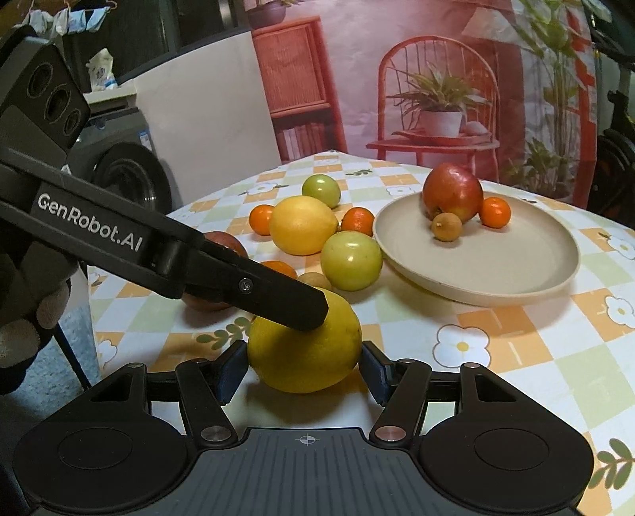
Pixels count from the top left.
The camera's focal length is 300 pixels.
Point to the plate, then give the depth in centimetres.
(476, 296), 16.4 centimetres
Locate a lemon and estimate the distance from the camera (centimetres).
(306, 349), 12.2 centimetres
